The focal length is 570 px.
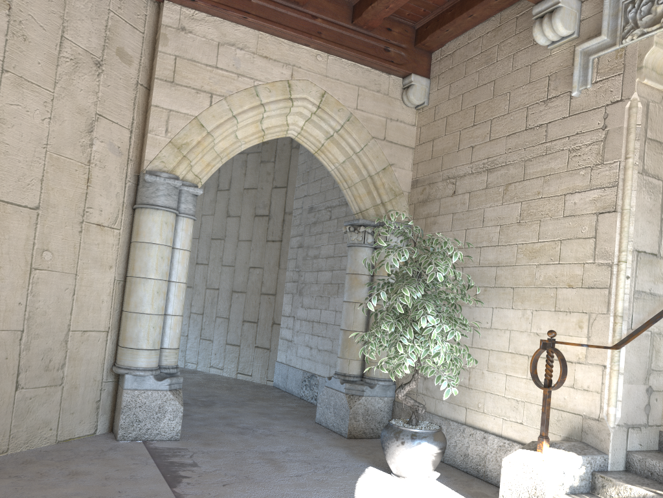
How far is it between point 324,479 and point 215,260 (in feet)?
15.9

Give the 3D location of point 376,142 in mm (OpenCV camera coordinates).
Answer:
(363, -1075, 4629)

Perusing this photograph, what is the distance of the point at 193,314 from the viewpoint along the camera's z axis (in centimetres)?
783

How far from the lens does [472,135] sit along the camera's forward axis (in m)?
4.15

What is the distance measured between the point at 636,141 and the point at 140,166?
10.1 feet

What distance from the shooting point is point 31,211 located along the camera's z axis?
3189 millimetres

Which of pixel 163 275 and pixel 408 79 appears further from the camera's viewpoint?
pixel 408 79

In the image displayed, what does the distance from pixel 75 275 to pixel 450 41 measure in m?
3.27

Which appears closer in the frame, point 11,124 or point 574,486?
point 574,486

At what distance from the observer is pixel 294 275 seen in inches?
265

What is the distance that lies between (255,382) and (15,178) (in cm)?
441

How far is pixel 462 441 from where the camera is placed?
12.6 feet

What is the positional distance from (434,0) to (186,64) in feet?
6.19

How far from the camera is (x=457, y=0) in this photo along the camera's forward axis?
13.7 feet

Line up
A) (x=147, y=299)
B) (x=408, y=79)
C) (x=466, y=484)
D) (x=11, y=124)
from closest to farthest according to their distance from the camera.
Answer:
(x=11, y=124) → (x=466, y=484) → (x=147, y=299) → (x=408, y=79)

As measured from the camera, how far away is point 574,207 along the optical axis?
3.26 m

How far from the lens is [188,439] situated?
3.89 metres

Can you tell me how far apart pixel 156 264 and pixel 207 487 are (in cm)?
153

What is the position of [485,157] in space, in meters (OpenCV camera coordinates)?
(1.07, -0.82, 3.99)

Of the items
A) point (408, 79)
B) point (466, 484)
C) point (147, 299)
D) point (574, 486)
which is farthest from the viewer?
point (408, 79)

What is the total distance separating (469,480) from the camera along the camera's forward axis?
11.8 feet

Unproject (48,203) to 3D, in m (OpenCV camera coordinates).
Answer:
(-1.62, -0.41, 3.29)

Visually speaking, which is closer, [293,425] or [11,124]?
[11,124]
